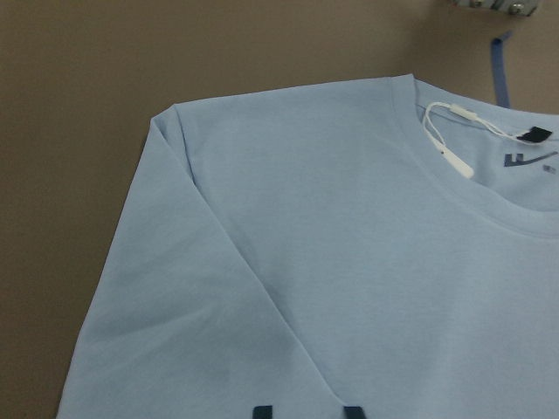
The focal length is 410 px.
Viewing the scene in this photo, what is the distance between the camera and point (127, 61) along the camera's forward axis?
0.894 ft

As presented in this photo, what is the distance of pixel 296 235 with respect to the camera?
0.768 feet

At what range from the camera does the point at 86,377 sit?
0.638ft

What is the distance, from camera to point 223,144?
254 millimetres

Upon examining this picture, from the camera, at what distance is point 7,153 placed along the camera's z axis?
0.777ft

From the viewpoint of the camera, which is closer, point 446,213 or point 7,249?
point 7,249

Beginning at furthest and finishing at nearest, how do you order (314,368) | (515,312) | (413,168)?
(413,168), (515,312), (314,368)

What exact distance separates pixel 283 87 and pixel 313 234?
0.353ft

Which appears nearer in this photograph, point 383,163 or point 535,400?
point 535,400

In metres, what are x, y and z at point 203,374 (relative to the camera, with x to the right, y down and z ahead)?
(-0.037, 0.080, 0.200)

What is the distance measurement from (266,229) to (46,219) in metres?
0.122

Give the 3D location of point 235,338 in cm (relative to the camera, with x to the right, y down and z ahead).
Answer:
(-2.3, 6.5, 20.8)

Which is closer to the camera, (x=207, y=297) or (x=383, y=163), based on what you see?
(x=207, y=297)

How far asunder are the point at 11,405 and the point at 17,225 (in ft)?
0.299

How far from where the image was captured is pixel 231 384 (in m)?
0.200

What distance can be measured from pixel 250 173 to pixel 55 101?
0.131m

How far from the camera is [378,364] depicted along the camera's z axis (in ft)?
0.688

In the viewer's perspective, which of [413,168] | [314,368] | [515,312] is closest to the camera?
[314,368]

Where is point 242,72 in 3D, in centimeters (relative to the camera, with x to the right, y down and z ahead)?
(-2.6, -9.6, 27.9)

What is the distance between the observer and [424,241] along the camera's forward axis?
0.241m

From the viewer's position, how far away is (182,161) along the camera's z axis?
0.247 m

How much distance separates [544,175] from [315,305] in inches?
7.11

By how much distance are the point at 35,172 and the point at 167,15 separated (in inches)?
5.73
